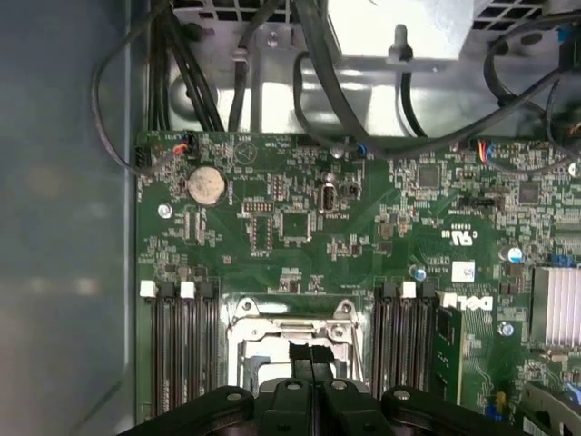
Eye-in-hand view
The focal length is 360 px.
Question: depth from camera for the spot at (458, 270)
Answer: Roughly 205 mm

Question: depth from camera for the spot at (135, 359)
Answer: Roughly 204 mm

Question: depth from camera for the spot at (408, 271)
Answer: Roughly 204 mm

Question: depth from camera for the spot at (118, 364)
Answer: Roughly 188 mm

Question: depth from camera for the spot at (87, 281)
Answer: Roughly 157 mm

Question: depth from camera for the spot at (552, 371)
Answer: Roughly 208 mm

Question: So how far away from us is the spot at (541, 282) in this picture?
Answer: Roughly 199 mm

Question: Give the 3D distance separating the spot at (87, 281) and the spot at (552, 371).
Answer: Roughly 256 mm

